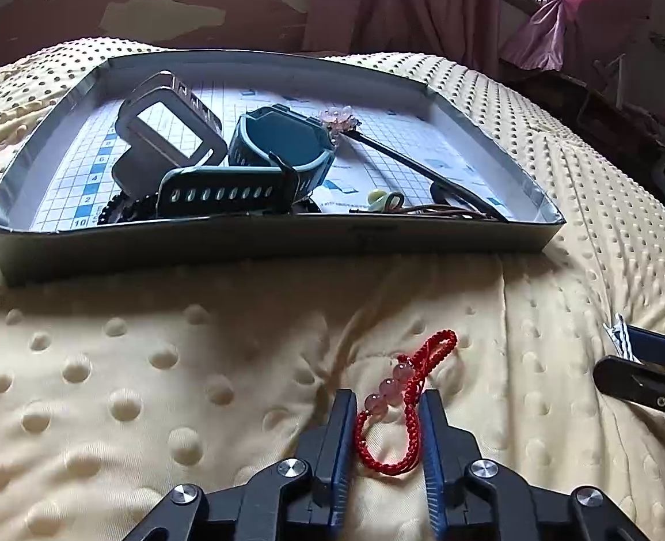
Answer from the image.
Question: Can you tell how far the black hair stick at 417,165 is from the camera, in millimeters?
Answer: 239mm, roughly.

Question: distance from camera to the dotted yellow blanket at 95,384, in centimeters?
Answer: Looks like 8.5cm.

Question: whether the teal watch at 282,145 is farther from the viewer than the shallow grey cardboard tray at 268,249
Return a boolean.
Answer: true

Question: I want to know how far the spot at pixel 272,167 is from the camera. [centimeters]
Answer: It's roughly 13.6cm from the lens.

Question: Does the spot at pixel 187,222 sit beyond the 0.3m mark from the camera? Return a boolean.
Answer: false

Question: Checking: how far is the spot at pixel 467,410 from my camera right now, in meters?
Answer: Somewhere near 0.112m.

